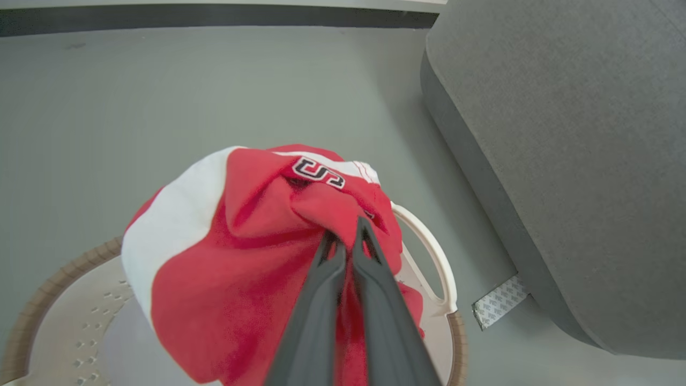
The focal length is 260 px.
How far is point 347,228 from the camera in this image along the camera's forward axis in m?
0.092

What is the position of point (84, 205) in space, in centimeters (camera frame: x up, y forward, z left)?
(-0.1, 30.8, 31.6)

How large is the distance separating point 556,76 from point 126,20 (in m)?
0.619

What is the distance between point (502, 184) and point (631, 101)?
162 millimetres

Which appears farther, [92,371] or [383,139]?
[383,139]

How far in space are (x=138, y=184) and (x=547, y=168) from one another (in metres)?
0.519

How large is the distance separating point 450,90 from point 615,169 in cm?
23.5

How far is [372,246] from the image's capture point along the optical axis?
9.1cm

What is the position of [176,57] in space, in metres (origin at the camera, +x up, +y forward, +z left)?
(0.245, 0.421, 0.275)

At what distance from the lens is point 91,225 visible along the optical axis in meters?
0.303

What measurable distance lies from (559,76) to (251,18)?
1.650ft

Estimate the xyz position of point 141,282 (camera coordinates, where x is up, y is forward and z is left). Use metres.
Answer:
(-0.033, 0.108, 0.085)

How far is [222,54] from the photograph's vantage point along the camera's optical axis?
0.450 meters

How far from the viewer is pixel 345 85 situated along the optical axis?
1.662 feet

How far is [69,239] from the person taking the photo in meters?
0.290

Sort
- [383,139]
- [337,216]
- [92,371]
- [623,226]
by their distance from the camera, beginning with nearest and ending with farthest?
[337,216]
[92,371]
[623,226]
[383,139]

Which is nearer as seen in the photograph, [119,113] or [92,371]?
[92,371]

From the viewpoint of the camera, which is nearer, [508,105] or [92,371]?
[92,371]

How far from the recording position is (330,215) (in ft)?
0.312

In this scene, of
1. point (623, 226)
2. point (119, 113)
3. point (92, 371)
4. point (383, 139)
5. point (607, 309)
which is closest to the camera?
point (92, 371)

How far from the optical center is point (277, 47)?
494 millimetres

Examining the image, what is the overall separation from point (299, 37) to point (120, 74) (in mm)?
318

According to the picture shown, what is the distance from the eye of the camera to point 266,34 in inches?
19.60
